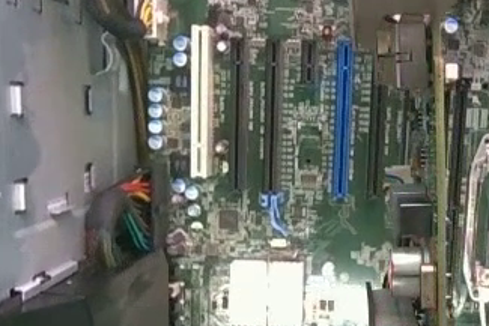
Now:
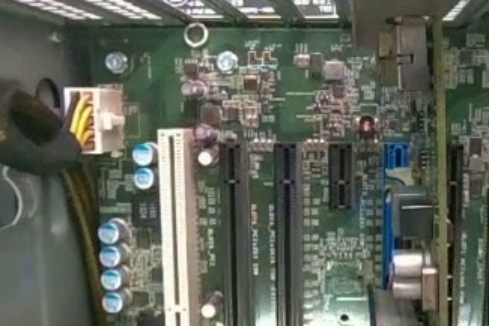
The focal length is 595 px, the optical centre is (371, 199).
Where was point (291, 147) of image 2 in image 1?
[276, 42]
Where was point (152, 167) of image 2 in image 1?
[186, 52]
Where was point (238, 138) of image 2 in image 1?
[242, 37]
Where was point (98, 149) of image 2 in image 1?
[154, 34]
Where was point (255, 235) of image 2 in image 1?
[251, 102]
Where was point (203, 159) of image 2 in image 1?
[220, 47]
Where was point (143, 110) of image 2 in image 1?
[180, 16]
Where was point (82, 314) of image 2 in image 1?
[133, 146]
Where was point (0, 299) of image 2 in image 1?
[95, 117]
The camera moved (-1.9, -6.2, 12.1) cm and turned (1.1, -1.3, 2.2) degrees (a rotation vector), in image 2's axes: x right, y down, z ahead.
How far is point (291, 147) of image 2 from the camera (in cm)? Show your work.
In image 1: (276, 42)
Lens distortion: small
With the camera's turn undone = (276, 42) rotated by (-1.1, 1.3, -2.2) degrees = (285, 58)
Parallax in y = 58 - 147 = -89 px
Pixels from centre = 58 - 199 = -141 px
Depth = (focal length * move down - pixels from centre * move ahead) / parallax = (595 * (-6.2) - (-141) * 12.1) / (-89) = (-3689 - (-1706.1)) / (-89) = -1982.9 / (-89) = 22.3 cm
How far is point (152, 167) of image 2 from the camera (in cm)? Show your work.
In image 1: (186, 52)
Lens distortion: small
With the camera's turn undone = (186, 52) rotated by (-1.1, 1.3, -2.2) degrees = (196, 72)
Parallax in y = 72 - 167 = -95 px
Pixels from centre = 72 - 199 = -127 px
Depth = (focal length * move down - pixels from centre * move ahead) / parallax = (595 * (-6.2) - (-127) * 12.1) / (-95) = (-3689 - (-1536.7)) / (-95) = -2152.3 / (-95) = 22.7 cm
